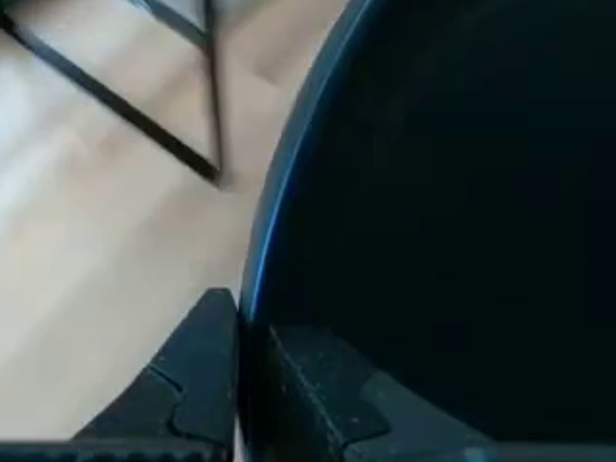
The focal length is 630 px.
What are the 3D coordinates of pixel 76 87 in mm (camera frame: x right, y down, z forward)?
(-156, -97, 398)

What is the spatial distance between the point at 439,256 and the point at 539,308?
1.34 inches

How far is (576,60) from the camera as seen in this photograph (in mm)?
138

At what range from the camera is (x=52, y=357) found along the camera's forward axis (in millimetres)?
326

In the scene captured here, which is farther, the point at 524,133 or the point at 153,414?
the point at 524,133

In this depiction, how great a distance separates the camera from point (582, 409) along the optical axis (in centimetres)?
16.6

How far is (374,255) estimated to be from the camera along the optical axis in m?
0.12

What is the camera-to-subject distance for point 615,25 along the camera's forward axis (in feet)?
0.46

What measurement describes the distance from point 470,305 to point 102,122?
31.2cm

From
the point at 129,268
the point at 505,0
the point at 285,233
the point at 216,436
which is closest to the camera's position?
the point at 216,436

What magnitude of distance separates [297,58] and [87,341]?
0.769ft

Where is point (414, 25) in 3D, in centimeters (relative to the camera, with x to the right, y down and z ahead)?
(1.8, -3.6, 11.4)

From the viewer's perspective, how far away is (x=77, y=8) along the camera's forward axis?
1.395 ft

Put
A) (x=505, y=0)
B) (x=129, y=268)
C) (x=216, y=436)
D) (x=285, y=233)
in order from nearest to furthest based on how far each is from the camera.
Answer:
(x=216, y=436) < (x=285, y=233) < (x=505, y=0) < (x=129, y=268)

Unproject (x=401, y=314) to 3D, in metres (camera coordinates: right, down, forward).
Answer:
(0.018, 0.017, 0.131)

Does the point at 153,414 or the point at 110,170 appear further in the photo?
the point at 110,170

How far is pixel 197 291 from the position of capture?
1.158 feet

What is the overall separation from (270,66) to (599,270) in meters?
0.31

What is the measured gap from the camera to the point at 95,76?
0.40 meters

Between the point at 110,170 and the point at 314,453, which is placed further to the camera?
the point at 110,170

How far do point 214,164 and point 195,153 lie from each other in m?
0.03

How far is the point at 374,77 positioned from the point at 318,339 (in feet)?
0.16

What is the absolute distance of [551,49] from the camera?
0.13m
